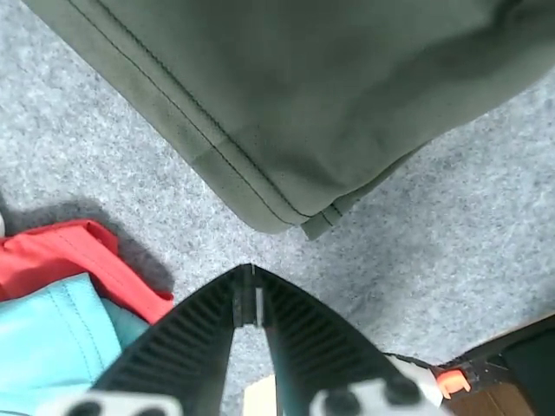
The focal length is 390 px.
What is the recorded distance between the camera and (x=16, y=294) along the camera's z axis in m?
0.178

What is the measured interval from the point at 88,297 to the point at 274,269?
0.294 feet

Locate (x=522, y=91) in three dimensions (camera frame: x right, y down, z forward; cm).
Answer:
(10.4, -5.0, 16.6)

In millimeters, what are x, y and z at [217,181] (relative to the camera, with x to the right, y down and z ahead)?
(-27, -12, 178)

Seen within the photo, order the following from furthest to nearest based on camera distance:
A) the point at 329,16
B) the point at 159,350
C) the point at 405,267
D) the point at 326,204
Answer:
the point at 405,267
the point at 326,204
the point at 329,16
the point at 159,350

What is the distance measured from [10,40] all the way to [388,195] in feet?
0.548

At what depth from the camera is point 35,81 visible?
15.0cm

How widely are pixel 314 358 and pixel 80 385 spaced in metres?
0.150

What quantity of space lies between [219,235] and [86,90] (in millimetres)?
85

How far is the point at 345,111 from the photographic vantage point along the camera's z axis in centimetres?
16.2

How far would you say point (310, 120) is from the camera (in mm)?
164

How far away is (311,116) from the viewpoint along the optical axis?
16.4cm

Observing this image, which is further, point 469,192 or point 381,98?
point 469,192

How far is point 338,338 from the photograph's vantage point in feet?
0.290

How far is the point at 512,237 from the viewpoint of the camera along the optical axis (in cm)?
20.5

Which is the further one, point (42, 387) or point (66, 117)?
point (42, 387)

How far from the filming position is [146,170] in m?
0.173
